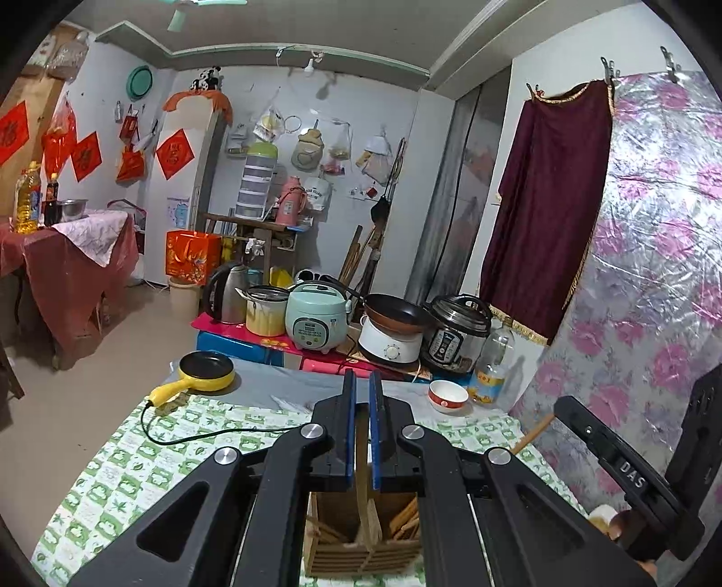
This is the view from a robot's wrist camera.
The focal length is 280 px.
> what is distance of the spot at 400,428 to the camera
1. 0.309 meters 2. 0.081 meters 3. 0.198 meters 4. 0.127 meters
2
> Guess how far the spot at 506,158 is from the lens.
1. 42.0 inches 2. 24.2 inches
1
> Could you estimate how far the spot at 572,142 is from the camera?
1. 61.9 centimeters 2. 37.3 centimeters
1
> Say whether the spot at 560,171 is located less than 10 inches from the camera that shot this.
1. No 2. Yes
1
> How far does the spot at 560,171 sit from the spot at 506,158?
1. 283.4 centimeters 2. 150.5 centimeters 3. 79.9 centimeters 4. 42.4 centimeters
4
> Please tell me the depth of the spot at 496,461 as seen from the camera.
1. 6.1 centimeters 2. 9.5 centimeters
1
